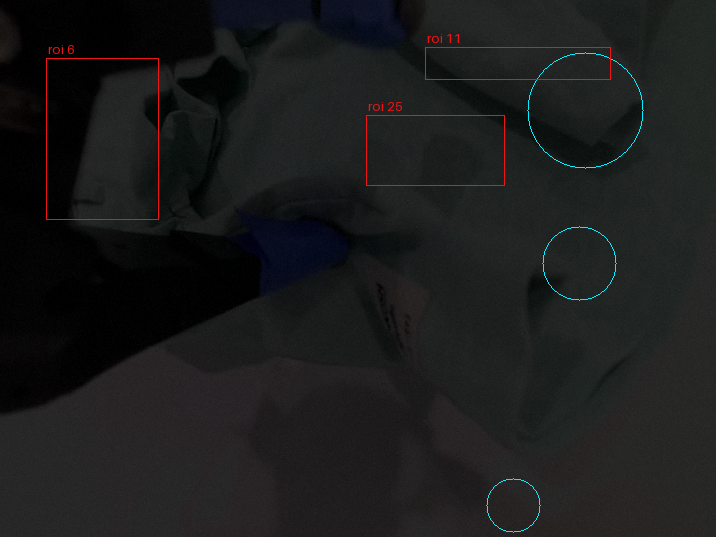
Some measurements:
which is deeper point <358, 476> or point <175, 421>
point <175, 421>

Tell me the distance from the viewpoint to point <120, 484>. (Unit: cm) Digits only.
17.4

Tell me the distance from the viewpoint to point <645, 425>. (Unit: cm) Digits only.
9.0

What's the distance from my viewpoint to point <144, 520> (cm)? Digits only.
16.4

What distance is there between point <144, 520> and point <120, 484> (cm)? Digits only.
1.8

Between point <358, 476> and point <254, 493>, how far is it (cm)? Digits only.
3.8

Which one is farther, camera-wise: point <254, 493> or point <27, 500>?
point <27, 500>

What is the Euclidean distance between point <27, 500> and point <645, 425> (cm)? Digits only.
24.2

